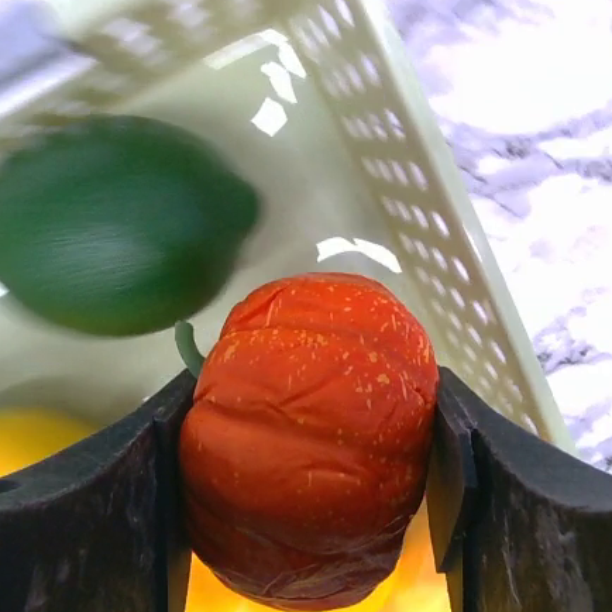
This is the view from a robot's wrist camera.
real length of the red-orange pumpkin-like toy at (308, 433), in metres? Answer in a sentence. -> The true length of the red-orange pumpkin-like toy at (308, 433), not its pixel size, is 0.071 m.
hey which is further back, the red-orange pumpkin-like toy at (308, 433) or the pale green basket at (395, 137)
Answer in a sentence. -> For the red-orange pumpkin-like toy at (308, 433) versus the pale green basket at (395, 137), the deeper object is the pale green basket.
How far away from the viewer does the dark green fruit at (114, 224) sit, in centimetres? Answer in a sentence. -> The range from the camera to the dark green fruit at (114, 224) is 15.7 cm.
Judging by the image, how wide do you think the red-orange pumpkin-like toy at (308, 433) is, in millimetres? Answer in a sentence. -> A gripper closing on the red-orange pumpkin-like toy at (308, 433) needs an opening of about 48 mm.
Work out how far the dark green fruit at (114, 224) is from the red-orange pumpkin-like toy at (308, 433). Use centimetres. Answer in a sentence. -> A string stretched from the dark green fruit at (114, 224) to the red-orange pumpkin-like toy at (308, 433) would measure 9.3 cm.
